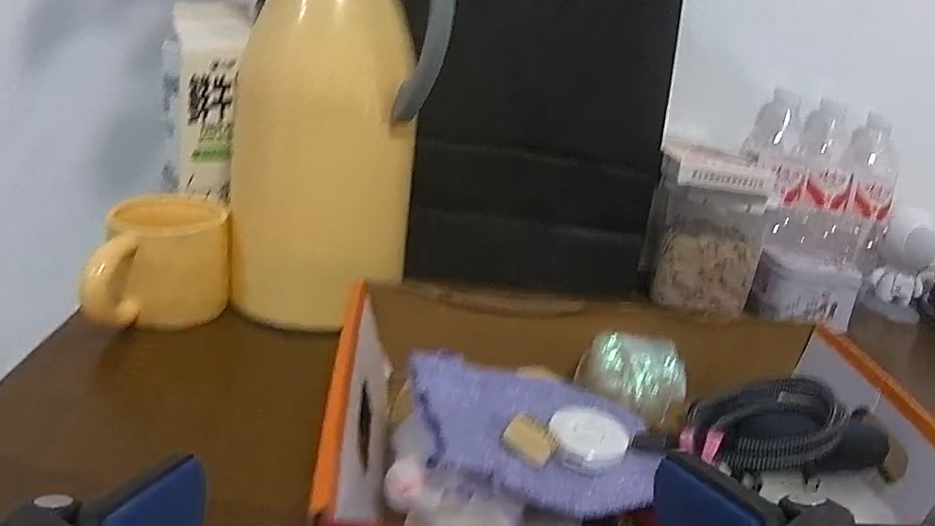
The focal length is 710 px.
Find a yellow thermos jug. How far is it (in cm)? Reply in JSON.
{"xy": [332, 86], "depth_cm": 46.7}
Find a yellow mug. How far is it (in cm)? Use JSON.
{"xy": [159, 269], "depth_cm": 48.2}
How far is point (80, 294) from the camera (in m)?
0.437
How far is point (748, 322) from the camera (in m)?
0.454
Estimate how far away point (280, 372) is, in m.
0.464
